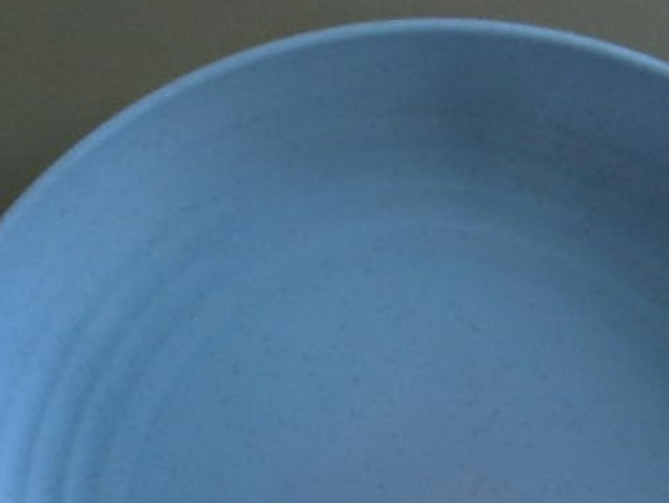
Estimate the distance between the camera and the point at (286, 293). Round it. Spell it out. twenty centimetres
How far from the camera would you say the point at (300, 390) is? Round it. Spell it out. twenty centimetres
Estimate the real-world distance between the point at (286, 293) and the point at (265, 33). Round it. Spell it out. six centimetres
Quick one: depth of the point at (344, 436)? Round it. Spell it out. twenty centimetres
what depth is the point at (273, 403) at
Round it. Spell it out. twenty centimetres
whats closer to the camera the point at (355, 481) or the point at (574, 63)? the point at (574, 63)
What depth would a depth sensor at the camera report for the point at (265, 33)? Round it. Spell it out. twenty centimetres
